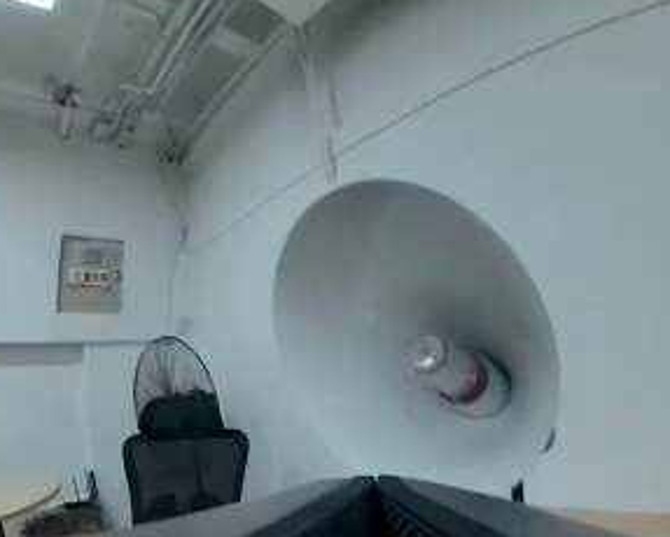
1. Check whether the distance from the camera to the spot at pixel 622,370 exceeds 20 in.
yes
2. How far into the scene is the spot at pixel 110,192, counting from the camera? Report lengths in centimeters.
Depth: 274 cm.
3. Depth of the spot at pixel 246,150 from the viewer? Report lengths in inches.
Around 91 in.
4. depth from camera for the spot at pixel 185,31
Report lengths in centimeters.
Close to 193 cm.
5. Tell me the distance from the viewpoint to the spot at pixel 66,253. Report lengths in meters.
The depth is 2.41 m.
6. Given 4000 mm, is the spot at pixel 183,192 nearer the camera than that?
yes
